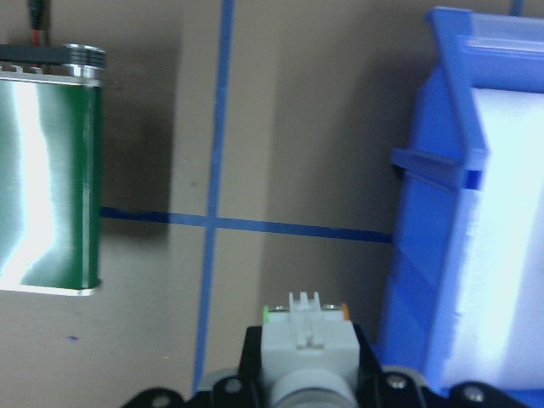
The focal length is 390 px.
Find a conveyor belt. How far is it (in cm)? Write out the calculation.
Location: (47, 183)
Edges: (53, 47), (53, 293)
Span in pixels = 293 - 47 = 246 px
Physical span ≈ 17.9 cm
Depth = focal length · physical span / span in pixels = 390 · 17.9 / 246 = 28.4 cm
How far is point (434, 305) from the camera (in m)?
0.249
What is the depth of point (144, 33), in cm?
32.8
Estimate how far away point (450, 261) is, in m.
0.234
